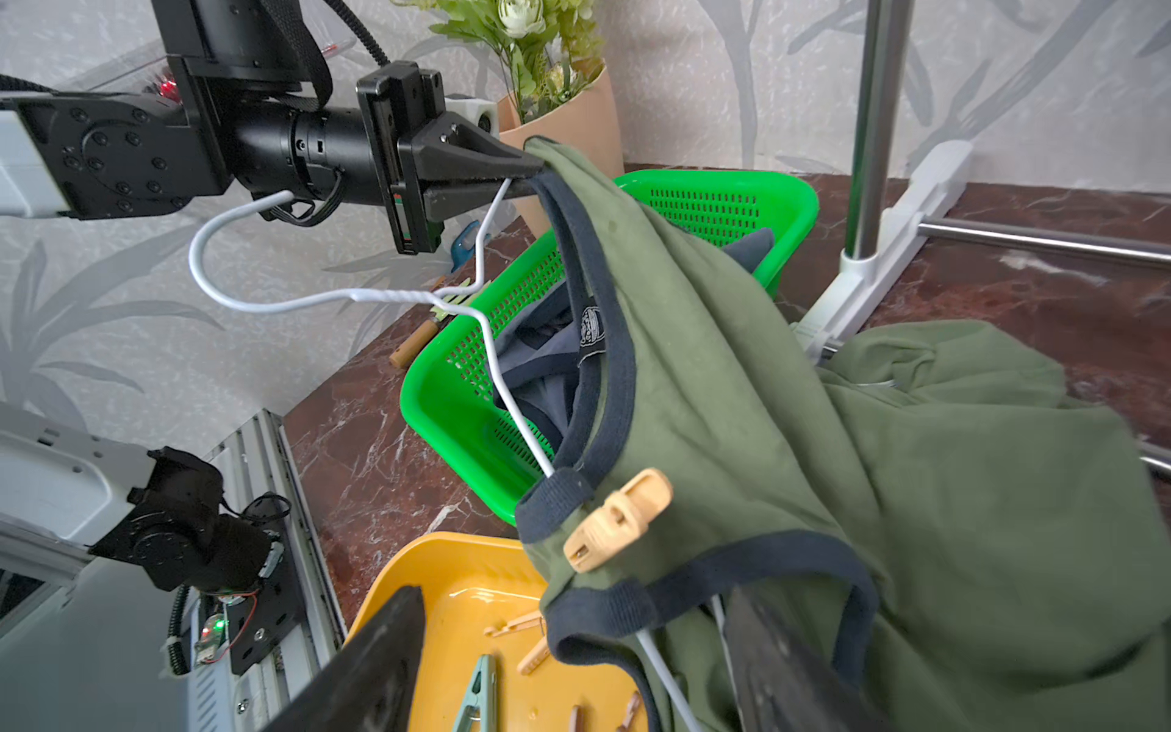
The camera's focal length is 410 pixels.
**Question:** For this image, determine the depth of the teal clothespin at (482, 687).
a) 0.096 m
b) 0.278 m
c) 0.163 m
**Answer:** b

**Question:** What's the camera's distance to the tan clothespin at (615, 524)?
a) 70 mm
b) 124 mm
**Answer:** b

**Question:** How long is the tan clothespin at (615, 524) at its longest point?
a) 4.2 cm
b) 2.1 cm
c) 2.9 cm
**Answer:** a

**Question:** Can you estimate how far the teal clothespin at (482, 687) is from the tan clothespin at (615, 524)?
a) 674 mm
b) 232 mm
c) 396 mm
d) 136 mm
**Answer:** b

